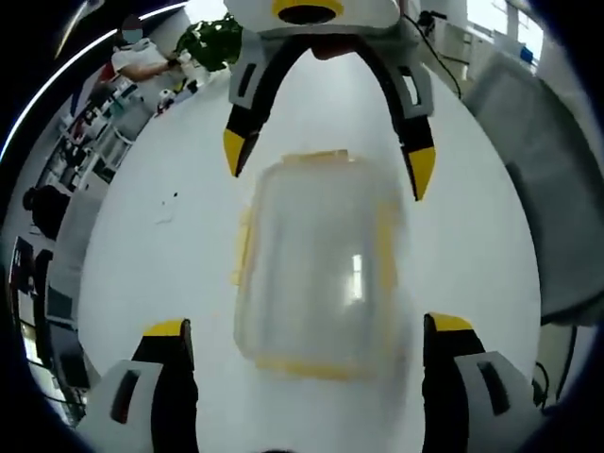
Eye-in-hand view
real distance pixel [246, 330] to the white table @ [160, 255]:
8.0 inches
real distance pixel [422, 240] to pixel [326, 293]:
4.7 inches
real distance pixel [151, 308] to pixel [302, 328]:
9.9 inches
